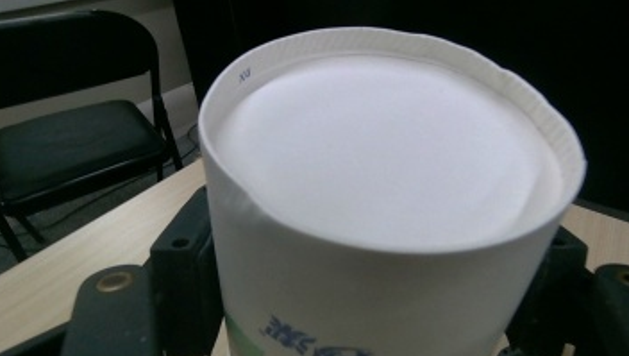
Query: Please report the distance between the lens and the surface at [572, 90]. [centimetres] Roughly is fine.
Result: 65 centimetres
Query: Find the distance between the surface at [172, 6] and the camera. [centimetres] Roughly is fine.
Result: 163 centimetres
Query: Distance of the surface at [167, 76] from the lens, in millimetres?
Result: 1749 millimetres
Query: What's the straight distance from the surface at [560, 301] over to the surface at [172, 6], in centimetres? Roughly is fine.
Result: 184 centimetres
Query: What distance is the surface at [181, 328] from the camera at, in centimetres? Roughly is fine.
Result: 7 centimetres
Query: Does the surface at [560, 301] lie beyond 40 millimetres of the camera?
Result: yes
